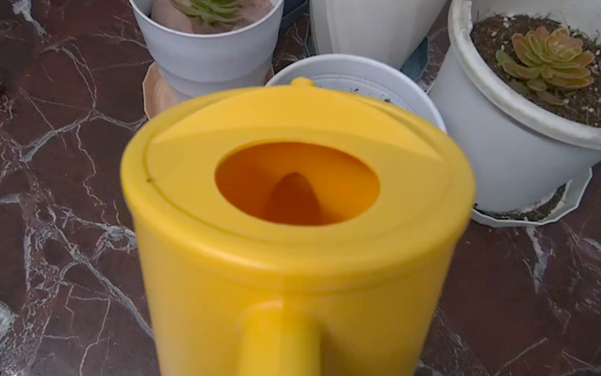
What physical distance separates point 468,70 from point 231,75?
179 mm

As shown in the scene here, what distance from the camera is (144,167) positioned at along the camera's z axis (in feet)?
0.314

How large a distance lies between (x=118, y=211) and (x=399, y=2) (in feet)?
0.961

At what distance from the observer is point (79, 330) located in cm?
30.7

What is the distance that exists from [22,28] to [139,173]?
0.475 metres

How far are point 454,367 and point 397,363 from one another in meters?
0.261

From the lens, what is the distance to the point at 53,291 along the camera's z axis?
31.7cm

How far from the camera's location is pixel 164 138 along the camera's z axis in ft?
0.359

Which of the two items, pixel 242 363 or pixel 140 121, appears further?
pixel 140 121

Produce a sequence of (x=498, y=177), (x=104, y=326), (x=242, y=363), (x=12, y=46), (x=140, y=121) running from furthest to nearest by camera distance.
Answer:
1. (x=12, y=46)
2. (x=140, y=121)
3. (x=498, y=177)
4. (x=104, y=326)
5. (x=242, y=363)

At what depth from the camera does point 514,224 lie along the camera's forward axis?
0.370 m

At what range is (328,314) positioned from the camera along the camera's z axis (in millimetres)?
80

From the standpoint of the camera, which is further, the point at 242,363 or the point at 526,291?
the point at 526,291

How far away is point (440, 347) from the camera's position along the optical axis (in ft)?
1.084

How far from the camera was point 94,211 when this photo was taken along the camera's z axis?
0.351 m

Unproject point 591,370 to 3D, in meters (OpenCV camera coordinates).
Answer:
(0.228, 0.135, 0.334)

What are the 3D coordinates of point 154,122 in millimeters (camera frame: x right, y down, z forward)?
(-44, -18, 116)

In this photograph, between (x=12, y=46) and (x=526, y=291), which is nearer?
(x=526, y=291)

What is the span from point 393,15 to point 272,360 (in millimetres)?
324

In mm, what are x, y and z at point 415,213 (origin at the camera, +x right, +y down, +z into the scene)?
(25, 5, 89)

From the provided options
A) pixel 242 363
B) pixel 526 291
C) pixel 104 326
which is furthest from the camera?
pixel 526 291

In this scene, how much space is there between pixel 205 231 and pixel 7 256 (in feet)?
1.134

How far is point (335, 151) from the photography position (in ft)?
0.372
